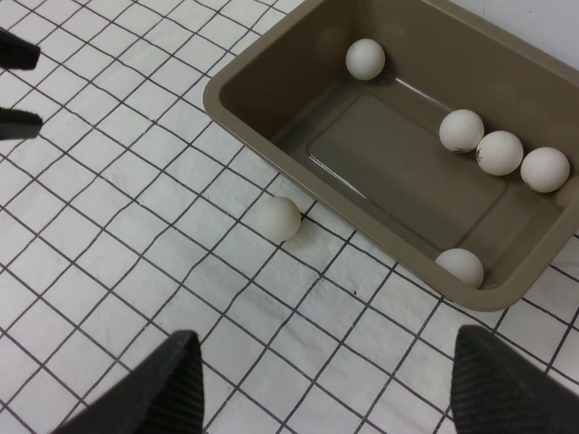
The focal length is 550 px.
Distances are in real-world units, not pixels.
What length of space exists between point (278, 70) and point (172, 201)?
158mm

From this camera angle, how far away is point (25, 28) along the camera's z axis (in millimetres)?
640

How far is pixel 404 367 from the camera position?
0.431 metres

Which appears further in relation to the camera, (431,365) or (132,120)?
(132,120)

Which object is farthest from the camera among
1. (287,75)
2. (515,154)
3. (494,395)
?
(287,75)

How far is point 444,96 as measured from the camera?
1.807 ft

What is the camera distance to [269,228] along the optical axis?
1.588 ft

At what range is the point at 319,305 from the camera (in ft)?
1.513

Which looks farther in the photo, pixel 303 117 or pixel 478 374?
pixel 303 117

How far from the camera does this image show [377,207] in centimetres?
50.6

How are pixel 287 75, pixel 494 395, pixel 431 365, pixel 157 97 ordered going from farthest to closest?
pixel 157 97, pixel 287 75, pixel 431 365, pixel 494 395

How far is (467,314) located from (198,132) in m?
0.309

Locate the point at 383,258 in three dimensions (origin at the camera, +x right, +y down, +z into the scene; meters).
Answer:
(0.083, 0.037, 0.478)

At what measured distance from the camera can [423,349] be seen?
437mm

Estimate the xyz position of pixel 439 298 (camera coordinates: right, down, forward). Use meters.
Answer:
(0.126, 0.068, 0.456)

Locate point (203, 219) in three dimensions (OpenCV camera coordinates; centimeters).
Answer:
(-7.9, 0.2, 50.8)

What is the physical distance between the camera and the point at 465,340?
0.108m

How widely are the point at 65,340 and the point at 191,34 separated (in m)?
0.353

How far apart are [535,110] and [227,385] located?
14.10 inches

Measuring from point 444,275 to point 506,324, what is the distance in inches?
4.26

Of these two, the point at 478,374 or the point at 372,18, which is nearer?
the point at 478,374

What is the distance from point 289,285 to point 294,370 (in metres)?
0.073

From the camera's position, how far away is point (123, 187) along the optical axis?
53.0 cm
